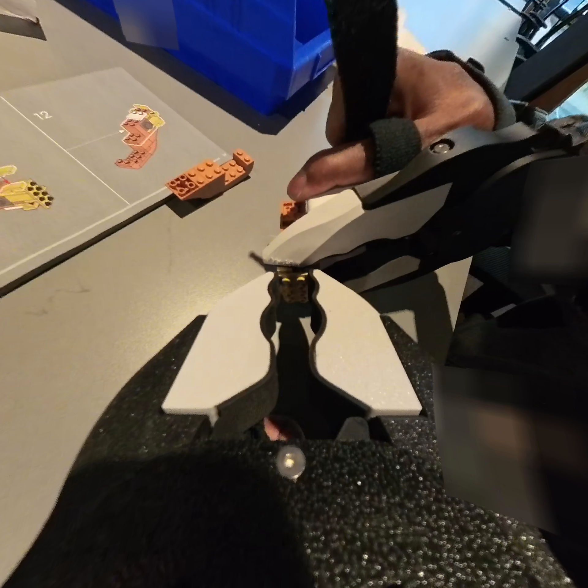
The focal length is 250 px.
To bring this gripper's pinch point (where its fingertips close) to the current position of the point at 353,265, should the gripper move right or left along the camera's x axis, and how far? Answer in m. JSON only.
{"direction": "right", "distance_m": 0.039}

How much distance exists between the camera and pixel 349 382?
0.069m

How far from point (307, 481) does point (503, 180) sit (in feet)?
0.452

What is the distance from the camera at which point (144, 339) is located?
13.8cm

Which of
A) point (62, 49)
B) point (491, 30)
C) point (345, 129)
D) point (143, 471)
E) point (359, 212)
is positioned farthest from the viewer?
point (491, 30)

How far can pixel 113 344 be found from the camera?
132 mm

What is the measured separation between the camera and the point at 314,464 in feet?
0.159

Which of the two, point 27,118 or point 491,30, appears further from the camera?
point 491,30

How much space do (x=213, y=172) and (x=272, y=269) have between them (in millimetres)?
82

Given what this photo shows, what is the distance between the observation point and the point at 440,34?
66.6 centimetres

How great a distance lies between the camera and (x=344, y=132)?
13.6 cm

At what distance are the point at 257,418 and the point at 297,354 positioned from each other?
8.8cm

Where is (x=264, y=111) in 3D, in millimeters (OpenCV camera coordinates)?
(-30, -184, 250)

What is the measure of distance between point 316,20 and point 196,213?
33.7 cm

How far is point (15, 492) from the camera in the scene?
0.101 metres

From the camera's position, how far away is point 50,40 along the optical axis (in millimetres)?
204

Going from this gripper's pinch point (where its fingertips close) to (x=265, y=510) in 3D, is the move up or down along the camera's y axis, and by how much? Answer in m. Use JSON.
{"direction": "down", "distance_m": 0.048}

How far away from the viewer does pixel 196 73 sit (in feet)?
0.812

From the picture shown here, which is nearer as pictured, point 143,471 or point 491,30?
point 143,471

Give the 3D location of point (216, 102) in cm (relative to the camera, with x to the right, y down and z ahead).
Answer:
(-7.5, -18.6, 23.9)

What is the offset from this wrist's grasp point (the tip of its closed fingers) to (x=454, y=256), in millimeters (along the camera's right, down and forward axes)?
(105, -13, 18)

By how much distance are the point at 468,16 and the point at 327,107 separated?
46.40 inches

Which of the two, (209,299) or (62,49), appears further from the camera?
(62,49)

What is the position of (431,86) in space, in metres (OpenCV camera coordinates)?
(0.068, -0.103, 0.123)

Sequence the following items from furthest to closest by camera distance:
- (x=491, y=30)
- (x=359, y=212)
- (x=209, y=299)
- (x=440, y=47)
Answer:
(x=491, y=30)
(x=440, y=47)
(x=209, y=299)
(x=359, y=212)

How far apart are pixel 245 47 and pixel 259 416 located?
0.283 meters

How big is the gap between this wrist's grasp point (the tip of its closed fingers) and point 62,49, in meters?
0.277
